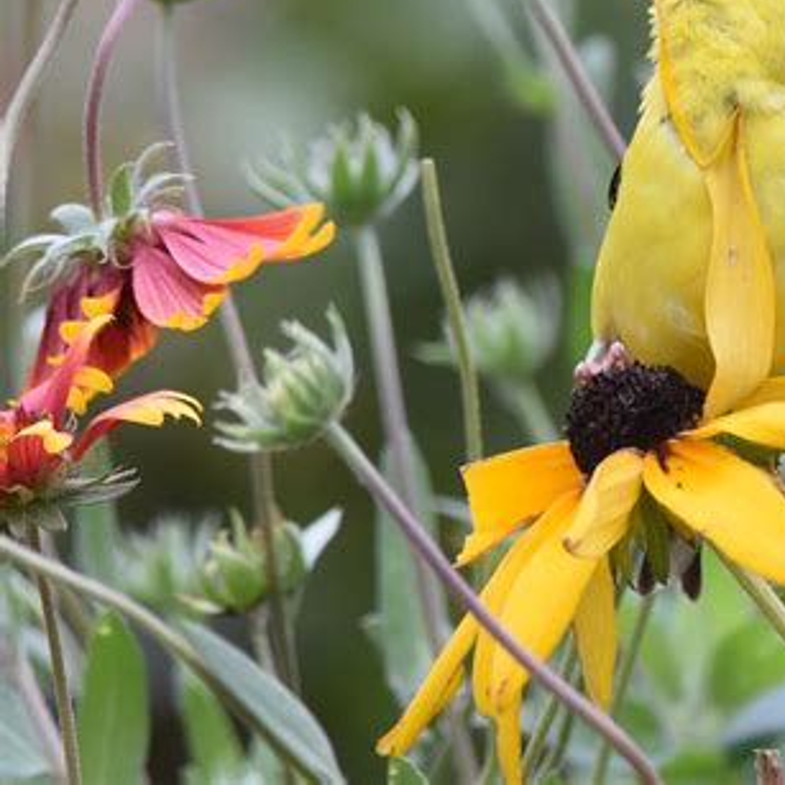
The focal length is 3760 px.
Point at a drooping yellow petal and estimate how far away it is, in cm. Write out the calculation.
Location: (737, 282)
Edges: (735, 118), (740, 400)
Apparent size = sqrt((740 - 735)^2 + (400 - 118)^2) = 282 px
Actual size: about 4.3 cm
Depth = focal length * actual size / apparent size = 3760 * 4.3 / 282 = 57.3 cm
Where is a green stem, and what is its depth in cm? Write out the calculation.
Location: (239, 361)
Edges: (162, 8), (295, 689)
Apparent size = sqrt((295 - 162)^2 + (689 - 8)^2) = 694 px
Actual size: about 11.8 cm
Depth = focal length * actual size / apparent size = 3760 * 11.8 / 694 = 63.9 cm
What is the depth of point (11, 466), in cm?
57.0
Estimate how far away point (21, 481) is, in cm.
57.2
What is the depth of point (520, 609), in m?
0.553
